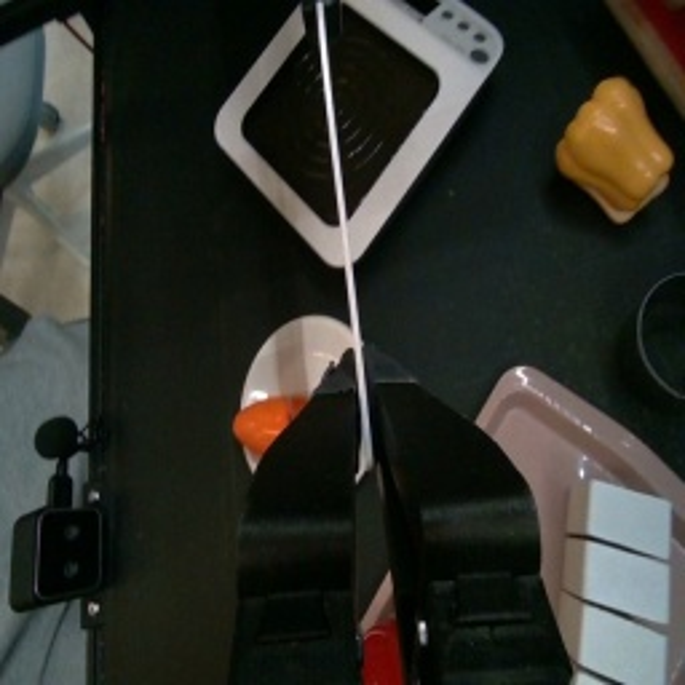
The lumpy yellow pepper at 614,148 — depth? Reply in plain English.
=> The picture puts the lumpy yellow pepper at 614,148 at a depth of 11.1 inches.
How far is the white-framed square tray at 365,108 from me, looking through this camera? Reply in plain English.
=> The camera is separated from the white-framed square tray at 365,108 by 14.6 inches.
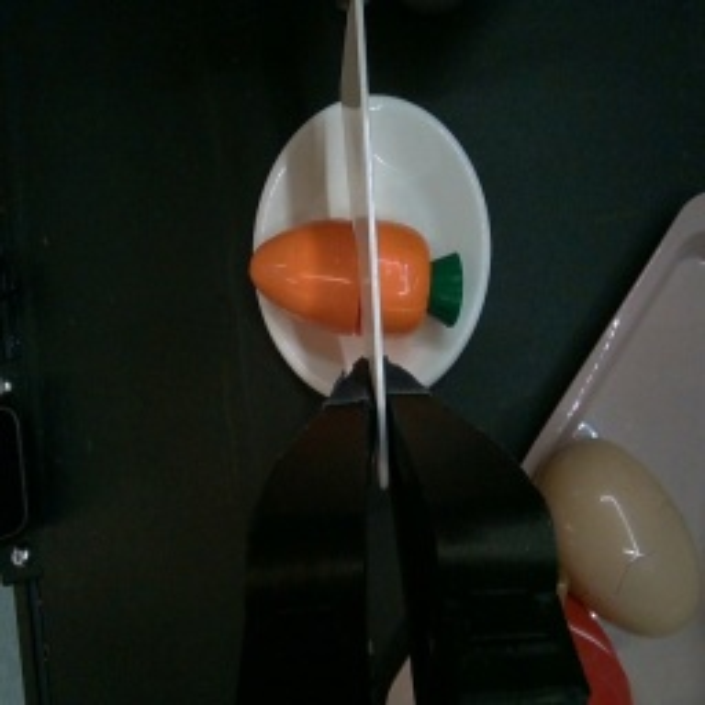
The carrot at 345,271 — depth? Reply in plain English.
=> The picture puts the carrot at 345,271 at a depth of 7.4 inches.
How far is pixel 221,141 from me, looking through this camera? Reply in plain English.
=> The camera is separated from pixel 221,141 by 9.0 inches.
